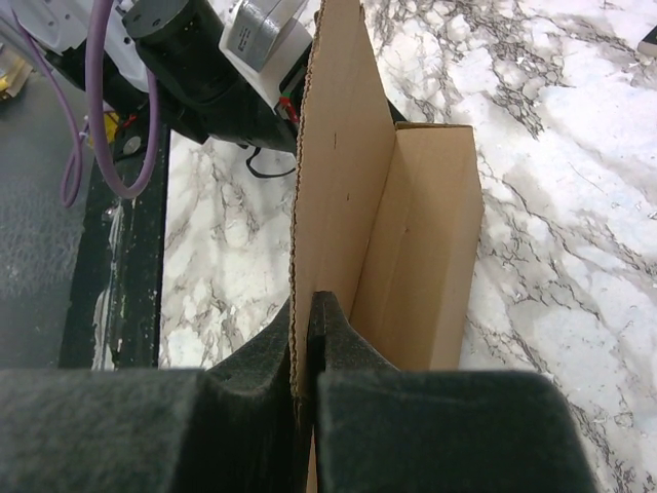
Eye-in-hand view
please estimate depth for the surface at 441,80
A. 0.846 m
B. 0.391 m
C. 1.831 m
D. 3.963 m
B
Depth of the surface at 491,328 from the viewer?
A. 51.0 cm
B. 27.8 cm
B
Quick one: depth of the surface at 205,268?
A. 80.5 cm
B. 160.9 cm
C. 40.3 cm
C
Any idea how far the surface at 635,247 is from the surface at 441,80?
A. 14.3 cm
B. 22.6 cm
B
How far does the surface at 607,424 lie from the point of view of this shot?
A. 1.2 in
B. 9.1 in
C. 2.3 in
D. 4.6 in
B
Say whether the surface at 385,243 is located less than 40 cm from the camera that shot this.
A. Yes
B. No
A
